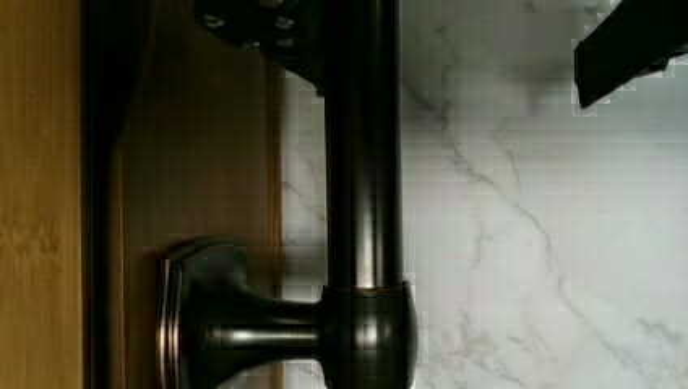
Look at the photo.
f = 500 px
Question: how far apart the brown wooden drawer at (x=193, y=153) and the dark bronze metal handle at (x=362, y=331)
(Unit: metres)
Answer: 0.070 metres

